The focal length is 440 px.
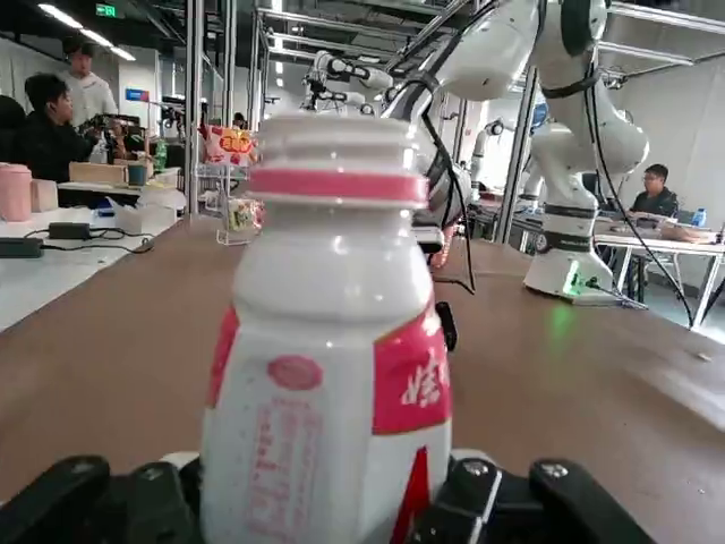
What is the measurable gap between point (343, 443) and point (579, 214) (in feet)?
3.412

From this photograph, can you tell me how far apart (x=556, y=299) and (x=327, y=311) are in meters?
1.021

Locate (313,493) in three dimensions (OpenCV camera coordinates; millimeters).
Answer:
(-10, 42, 86)

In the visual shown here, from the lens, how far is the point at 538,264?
1049 mm

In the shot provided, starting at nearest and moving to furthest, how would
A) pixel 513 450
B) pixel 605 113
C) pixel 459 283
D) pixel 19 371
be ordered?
pixel 513 450 < pixel 19 371 < pixel 605 113 < pixel 459 283

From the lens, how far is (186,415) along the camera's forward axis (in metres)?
0.424

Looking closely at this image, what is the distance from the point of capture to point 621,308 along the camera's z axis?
0.988m

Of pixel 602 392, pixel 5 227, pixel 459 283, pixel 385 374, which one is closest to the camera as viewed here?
pixel 385 374

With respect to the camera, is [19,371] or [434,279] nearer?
[19,371]

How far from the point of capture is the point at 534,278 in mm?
1056

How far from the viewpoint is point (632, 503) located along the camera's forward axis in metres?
0.375

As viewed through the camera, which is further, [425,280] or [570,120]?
[570,120]

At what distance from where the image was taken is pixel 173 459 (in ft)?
0.367

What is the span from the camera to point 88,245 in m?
1.030

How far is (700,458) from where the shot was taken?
45.1 centimetres

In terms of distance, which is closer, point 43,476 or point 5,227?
point 43,476

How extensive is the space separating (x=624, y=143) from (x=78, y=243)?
1224 mm

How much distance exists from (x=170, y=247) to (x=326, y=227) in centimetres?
108.6

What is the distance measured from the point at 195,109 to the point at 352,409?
1540 mm

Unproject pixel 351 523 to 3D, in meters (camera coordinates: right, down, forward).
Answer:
(-0.003, 0.049, 0.087)

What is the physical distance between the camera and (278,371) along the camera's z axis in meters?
0.084

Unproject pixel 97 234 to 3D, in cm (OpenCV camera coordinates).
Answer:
(-69.3, -11.5, 113.5)

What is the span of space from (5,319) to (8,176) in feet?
2.667
